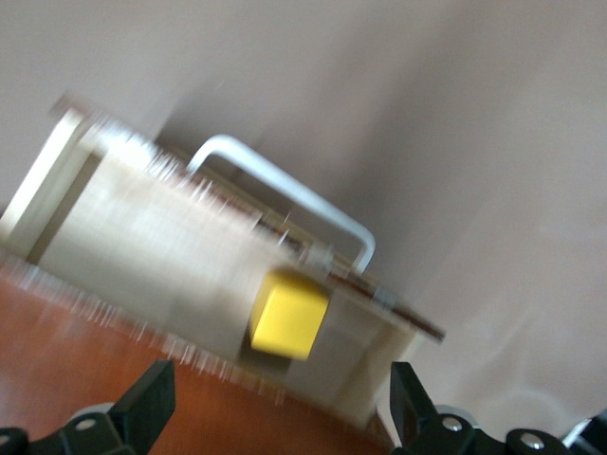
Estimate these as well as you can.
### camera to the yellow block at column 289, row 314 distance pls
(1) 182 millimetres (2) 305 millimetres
2

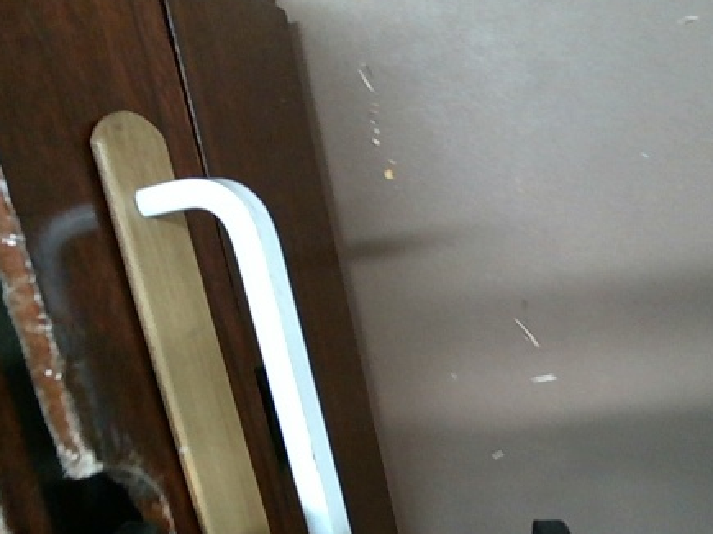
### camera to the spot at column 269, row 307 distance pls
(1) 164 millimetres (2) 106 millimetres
1

